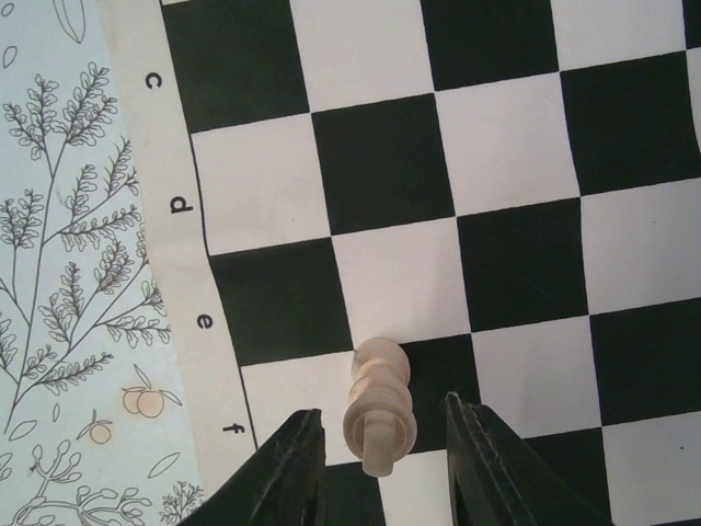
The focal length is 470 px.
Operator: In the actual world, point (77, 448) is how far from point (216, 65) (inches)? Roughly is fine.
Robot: around 5 inches
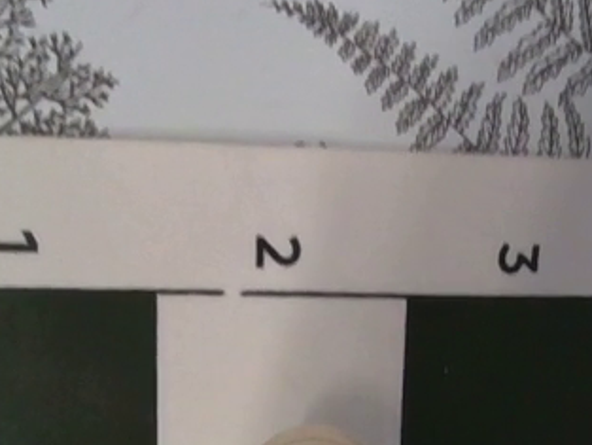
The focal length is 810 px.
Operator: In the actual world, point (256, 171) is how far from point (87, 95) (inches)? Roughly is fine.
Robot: around 1 inch
